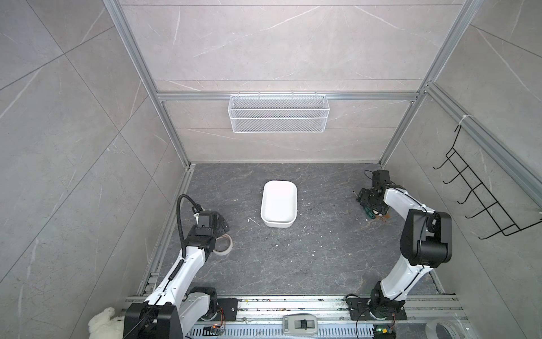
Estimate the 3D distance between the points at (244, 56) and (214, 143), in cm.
49.6
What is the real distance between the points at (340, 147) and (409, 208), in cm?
67.2
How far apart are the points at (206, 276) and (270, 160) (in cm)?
71.0
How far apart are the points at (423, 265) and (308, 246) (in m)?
0.451
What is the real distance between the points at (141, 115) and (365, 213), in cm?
110.5
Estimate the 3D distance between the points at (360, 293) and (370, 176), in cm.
63.2
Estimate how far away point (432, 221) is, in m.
0.534
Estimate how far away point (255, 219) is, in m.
0.988
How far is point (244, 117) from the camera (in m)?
0.898
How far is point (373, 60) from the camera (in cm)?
84.0
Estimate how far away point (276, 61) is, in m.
0.833
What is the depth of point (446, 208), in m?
0.834
